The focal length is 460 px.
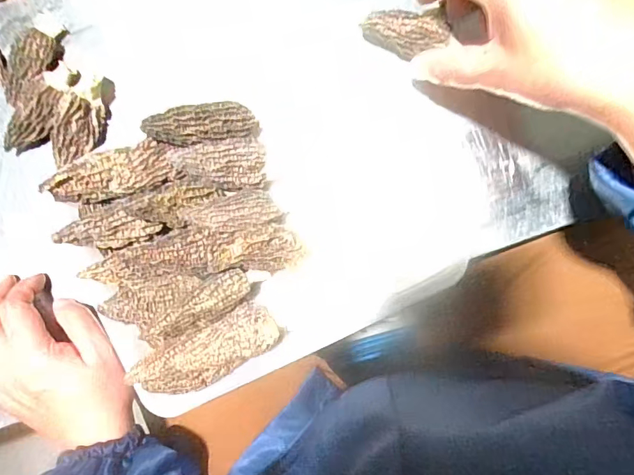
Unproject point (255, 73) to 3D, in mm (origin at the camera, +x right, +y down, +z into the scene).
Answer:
(-58, -149, 433)

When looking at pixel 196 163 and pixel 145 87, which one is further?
pixel 145 87

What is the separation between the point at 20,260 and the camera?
0.374m

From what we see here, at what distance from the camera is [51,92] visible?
35.0 centimetres

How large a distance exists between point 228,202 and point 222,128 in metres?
0.051

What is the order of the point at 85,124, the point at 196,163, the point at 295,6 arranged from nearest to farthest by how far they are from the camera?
the point at 196,163, the point at 85,124, the point at 295,6

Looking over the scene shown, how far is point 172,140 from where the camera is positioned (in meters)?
0.313

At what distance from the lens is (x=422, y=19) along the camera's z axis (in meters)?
0.346

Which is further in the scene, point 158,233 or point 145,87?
point 145,87

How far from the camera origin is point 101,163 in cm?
32.0

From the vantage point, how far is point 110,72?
377 mm

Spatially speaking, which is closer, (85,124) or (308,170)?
(85,124)

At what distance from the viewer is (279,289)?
0.388 m

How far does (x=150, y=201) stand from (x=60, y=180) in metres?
0.076

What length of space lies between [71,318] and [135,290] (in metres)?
0.068

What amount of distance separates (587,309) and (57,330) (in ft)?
1.375

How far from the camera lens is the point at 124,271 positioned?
0.326 meters

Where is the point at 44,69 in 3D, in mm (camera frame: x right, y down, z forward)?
(-215, -131, 358)

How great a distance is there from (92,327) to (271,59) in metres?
0.284

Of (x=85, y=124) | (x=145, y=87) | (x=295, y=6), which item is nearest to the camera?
(x=85, y=124)

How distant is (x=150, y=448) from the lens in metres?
0.325

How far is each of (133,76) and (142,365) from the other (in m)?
0.239

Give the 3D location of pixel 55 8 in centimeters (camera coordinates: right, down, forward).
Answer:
(-21.6, -18.6, 37.9)
